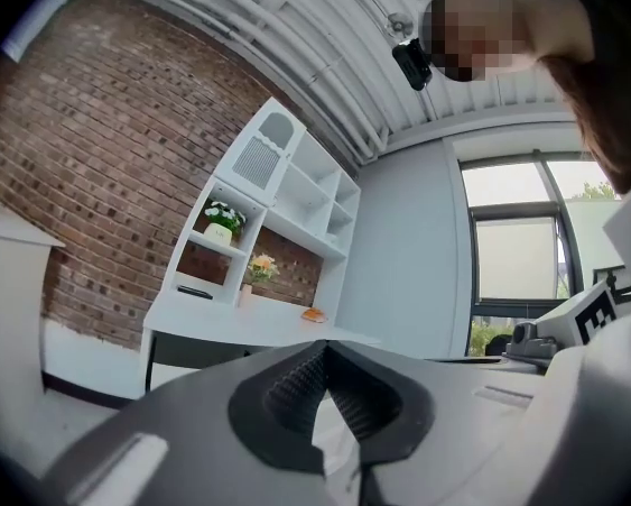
Prompt: Please report the distance between the lens and the point at <391, 229>.
Response: ~141.0 centimeters

Prompt: The point at <259, 232> is how far from the point at <193, 201>?
Response: ~44.2 centimeters

Prompt: Estimate the distance that separates the point at <303, 132> and the point at <284, 302>.
Response: ~112.5 centimeters

Prompt: Find the depth of the point at <303, 132>.
Response: ~96.3 centimeters

